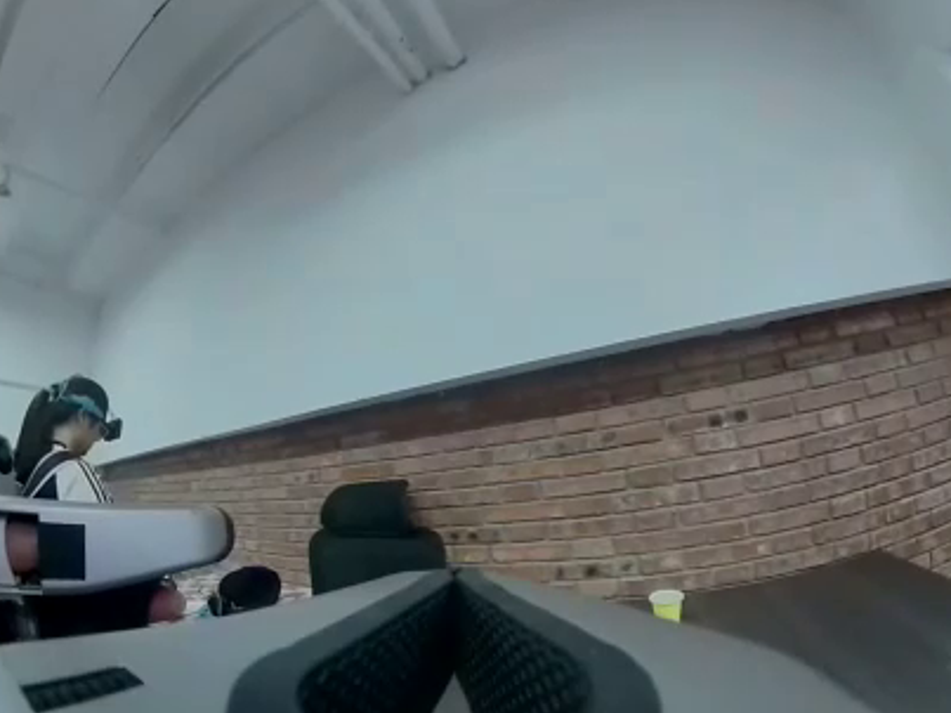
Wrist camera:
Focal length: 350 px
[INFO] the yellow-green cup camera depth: 60 cm
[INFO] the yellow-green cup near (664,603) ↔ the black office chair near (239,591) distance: 115 cm
